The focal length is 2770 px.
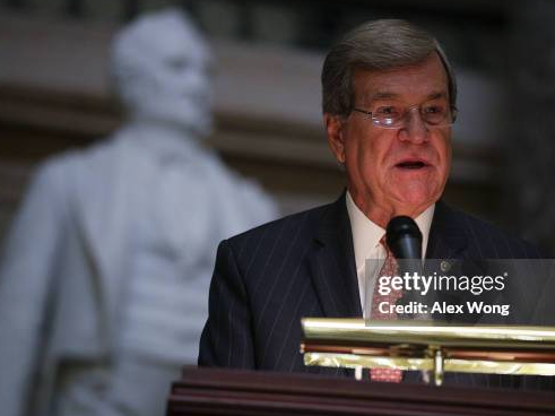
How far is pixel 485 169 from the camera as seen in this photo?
41.1ft

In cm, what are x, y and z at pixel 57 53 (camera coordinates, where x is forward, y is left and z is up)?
(1171, 93, 65)

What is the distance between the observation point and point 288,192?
40.3 feet

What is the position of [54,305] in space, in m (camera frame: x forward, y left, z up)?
(9.66, 0.78, -0.34)

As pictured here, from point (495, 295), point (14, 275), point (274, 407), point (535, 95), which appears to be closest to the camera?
point (274, 407)

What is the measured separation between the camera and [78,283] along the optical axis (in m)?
9.55

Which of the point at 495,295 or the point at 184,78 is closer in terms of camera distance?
the point at 495,295

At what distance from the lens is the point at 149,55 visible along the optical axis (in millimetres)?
10217

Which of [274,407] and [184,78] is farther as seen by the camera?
[184,78]

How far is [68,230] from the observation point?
9718 mm

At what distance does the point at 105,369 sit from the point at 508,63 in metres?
3.90

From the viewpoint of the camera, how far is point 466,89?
12.6 metres

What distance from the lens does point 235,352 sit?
4289 mm

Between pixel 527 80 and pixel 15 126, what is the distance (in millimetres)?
2168

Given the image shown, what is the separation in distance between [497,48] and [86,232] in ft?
13.7

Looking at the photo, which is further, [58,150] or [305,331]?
[58,150]

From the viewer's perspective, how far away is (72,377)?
30.7 ft

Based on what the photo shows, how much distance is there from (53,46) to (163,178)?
193cm

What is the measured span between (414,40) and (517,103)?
7567 mm

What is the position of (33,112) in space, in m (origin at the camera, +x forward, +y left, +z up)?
(11.57, 1.02, 0.40)

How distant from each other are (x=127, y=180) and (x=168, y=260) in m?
0.36

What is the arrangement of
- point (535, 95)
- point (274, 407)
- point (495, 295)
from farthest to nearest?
point (535, 95), point (495, 295), point (274, 407)

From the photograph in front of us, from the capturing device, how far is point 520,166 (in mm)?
11687
